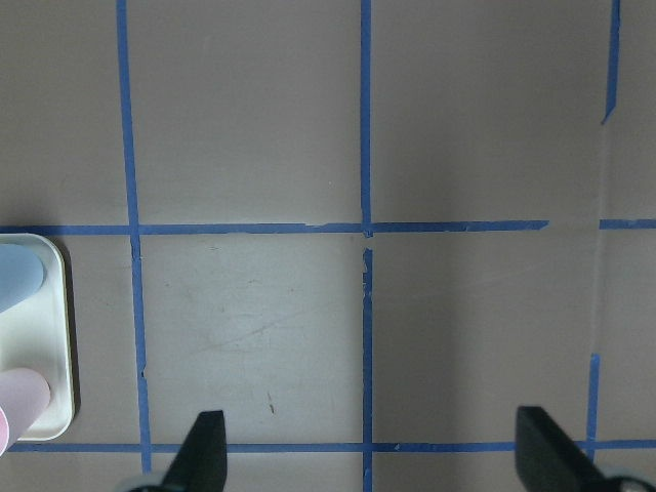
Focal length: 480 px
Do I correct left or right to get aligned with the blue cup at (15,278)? left
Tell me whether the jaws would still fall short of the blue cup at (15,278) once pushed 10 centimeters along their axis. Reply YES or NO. YES
